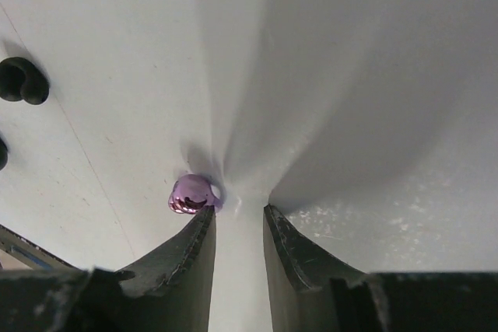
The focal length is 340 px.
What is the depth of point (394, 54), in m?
0.08
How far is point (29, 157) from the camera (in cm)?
24.3
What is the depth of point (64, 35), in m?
0.14
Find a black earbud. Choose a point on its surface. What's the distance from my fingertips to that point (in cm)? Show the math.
Where the fingertips would meet: pixel (239, 211), depth ≈ 14.9 cm
Black earbud: pixel (19, 78), depth ≈ 16.2 cm
Ahead = object depth - fingertip depth = 16.2 - 14.9 = 1.3 cm
Right of the fingertips ≈ -10.8 cm
Down from the fingertips ≈ -6.3 cm
Distance = √(ahead² + right² + down²) = √(1.3² + (-10.8)² + (-6.3)²) = 12.6 cm
